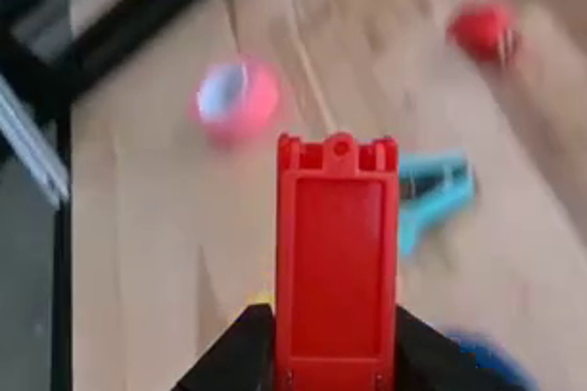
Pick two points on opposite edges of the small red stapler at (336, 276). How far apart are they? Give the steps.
Actual span ≈ 1.7 cm
Opposite edges: (277, 276), (396, 277)
Span in pixels = √((396 − 277)² + (277 − 276)²) = 119 px
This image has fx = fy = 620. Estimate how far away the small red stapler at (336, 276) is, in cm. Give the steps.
Distance = focal length × actual span / span in pixels = 620 × 1.7 / 119 = 8.9 cm
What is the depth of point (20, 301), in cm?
221.5
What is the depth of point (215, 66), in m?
0.474
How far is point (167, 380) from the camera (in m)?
0.367
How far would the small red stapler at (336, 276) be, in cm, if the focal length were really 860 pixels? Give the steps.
Distance = focal length × actual span / span in pixels = 860 × 1.7 / 119 = 12.3 cm
